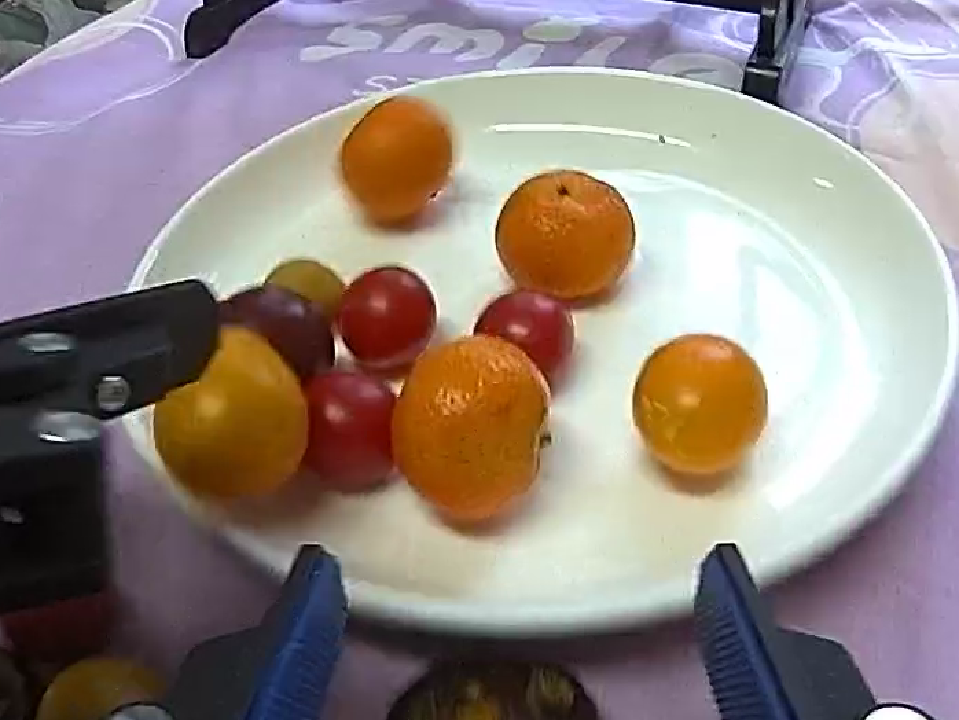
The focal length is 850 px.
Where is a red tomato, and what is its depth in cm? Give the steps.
Position in the image: (536, 323)
Endpoints: (494, 301), (570, 352)
Size in the image = √((570 - 494)² + (352 - 301)²) = 92 px
Physical size ≈ 2.6 cm
Depth = focal length × physical size / size in the image = 850 × 2.6 / 92 = 24.0 cm
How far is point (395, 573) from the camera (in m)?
0.203
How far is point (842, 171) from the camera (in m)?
0.285
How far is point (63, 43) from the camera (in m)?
0.490
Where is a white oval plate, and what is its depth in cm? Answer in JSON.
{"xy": [781, 242], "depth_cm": 29.0}
